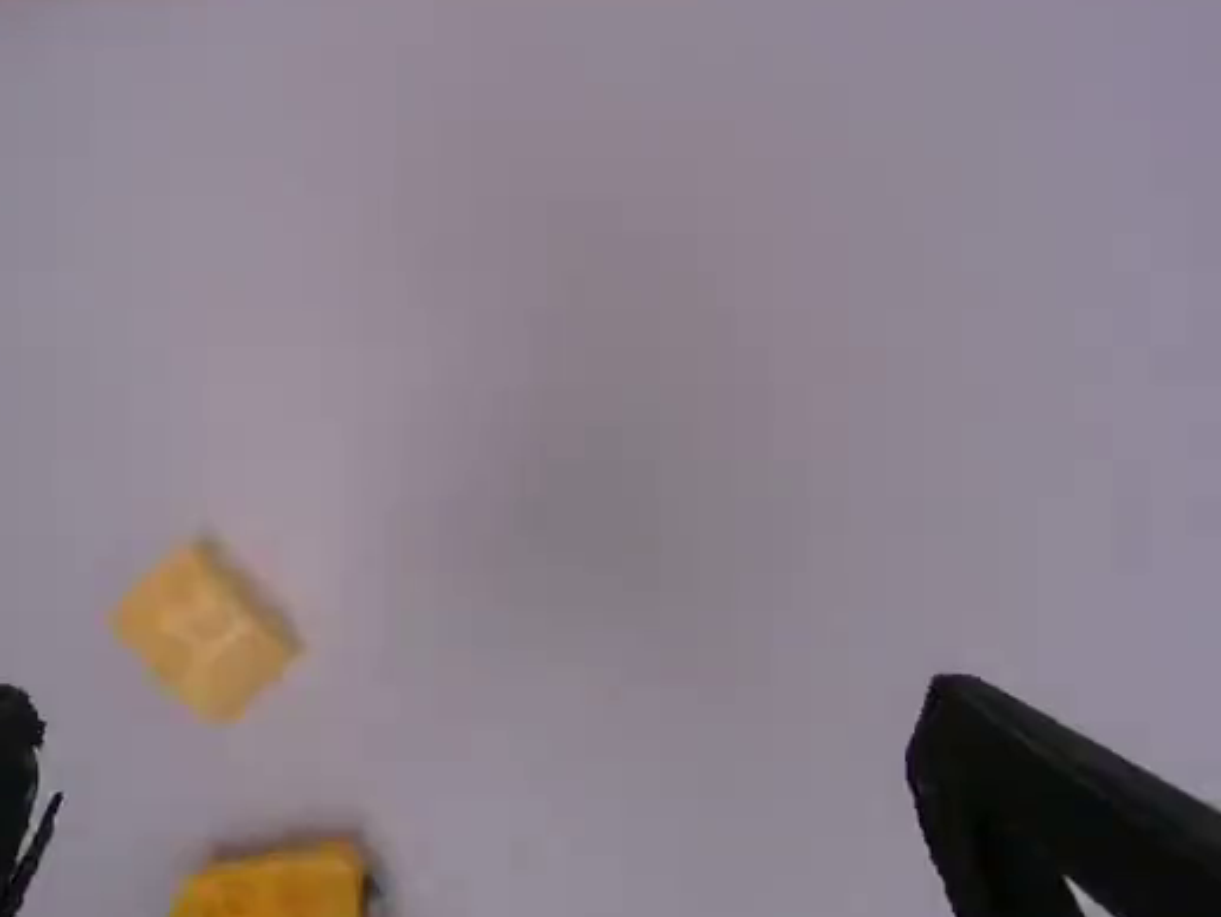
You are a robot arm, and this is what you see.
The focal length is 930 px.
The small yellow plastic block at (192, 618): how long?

4.9 centimetres

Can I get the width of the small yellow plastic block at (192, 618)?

3.5 centimetres

